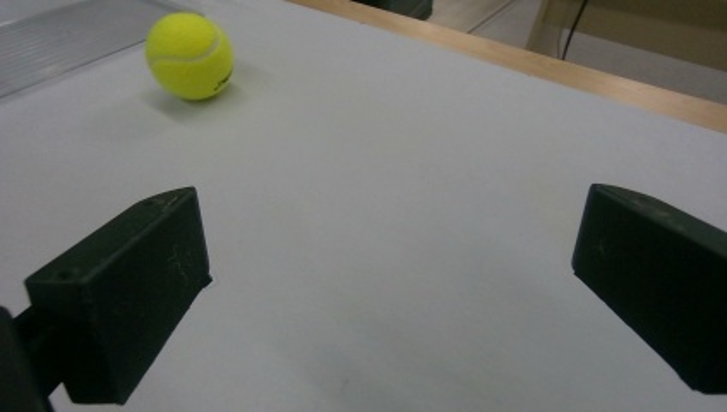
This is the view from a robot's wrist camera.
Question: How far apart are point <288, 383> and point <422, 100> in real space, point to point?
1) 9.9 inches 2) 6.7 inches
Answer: 1)

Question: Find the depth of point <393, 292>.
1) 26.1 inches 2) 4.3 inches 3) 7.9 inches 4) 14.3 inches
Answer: 3)

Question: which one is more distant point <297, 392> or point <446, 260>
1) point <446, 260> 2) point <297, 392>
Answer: 1)

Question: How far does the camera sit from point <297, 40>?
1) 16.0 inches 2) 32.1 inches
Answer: 1)

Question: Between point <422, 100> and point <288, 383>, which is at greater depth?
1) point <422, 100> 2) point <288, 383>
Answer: 1)

